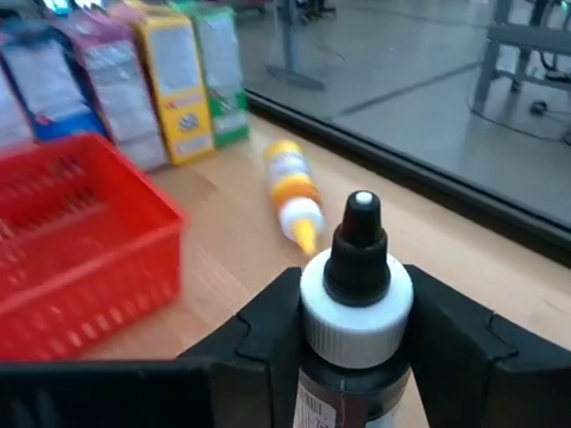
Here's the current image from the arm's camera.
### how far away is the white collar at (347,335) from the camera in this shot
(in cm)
8.0

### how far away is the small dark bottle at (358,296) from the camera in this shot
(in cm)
8.1

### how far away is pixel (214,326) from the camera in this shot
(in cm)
21.6

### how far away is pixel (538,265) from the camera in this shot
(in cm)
23.4

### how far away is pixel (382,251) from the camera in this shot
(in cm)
7.8

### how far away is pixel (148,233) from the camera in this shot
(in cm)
26.3

